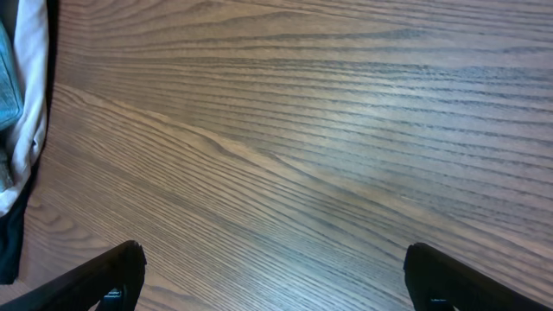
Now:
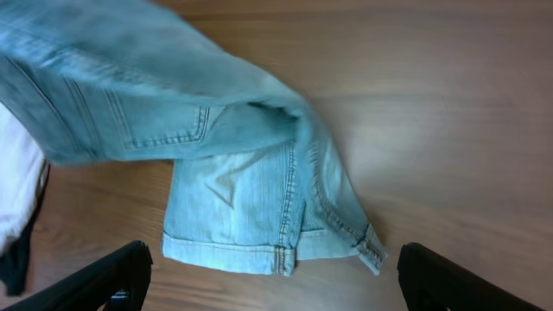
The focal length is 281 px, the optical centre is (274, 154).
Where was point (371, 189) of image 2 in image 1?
out of view
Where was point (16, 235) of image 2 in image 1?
[4, 211]
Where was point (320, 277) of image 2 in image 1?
out of view
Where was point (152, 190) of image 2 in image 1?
[187, 184]
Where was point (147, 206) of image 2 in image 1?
[178, 205]
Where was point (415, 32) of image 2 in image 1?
out of view
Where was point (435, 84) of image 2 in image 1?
out of view
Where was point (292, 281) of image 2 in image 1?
out of view
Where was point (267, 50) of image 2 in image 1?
out of view
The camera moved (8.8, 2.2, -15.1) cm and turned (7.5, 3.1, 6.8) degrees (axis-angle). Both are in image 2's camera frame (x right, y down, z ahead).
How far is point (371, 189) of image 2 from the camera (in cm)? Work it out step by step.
Match in image 1: out of view, so can't triangulate
Estimated depth ≈ 32.1 cm
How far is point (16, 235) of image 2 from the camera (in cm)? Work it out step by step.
Match in image 1: (4, 211)
Lens distortion: small
Corrected for the turn = (4, 211) rotated by (-7.5, -3.1, -6.8) degrees = (-28, 292)
Parallax in y = 292 − 235 = 57 px
Pixels from centre = 292 − 154 = 138 px
Depth = (focal length × move down − pixels from centre × move ahead) / parallax = (281 × 2.2 − 138 × (-15.1)) / 57 = (618.2 − (-2083.8)) / 57 = 2702 / 57 = 47.4 cm
